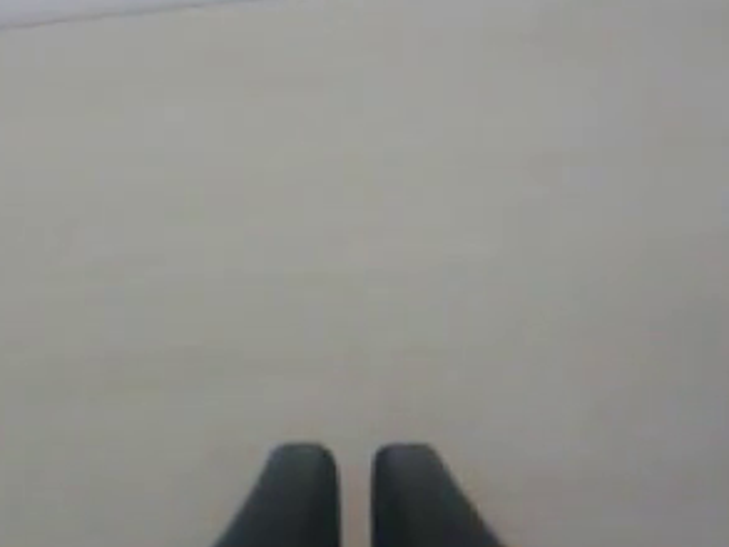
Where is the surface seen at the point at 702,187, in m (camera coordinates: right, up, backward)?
(0.132, 0.033, -0.477)

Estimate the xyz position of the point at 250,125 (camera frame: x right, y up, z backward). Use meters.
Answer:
(-0.052, 0.067, -0.549)

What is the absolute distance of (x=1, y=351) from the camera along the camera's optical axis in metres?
0.43

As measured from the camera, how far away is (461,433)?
379 millimetres

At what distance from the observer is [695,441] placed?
0.37 m

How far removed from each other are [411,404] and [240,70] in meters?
0.26

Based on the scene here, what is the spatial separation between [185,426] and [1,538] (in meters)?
0.07

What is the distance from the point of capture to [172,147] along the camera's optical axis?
0.54 meters

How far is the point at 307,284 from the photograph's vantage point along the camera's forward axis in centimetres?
44.7

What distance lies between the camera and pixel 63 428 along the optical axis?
39.5 cm

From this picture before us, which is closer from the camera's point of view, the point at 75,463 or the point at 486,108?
the point at 75,463

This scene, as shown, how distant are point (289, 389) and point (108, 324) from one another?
7.9cm

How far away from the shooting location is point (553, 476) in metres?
0.36

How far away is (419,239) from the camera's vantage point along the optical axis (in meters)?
0.47

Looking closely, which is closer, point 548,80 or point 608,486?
point 608,486

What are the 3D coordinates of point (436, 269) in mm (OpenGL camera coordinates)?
(27, 1, -449)

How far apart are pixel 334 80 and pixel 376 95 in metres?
0.03

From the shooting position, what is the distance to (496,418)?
1.256 feet

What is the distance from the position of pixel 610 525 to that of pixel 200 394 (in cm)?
14.0

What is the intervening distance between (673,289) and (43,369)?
0.22 m

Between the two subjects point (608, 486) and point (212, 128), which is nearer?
point (608, 486)
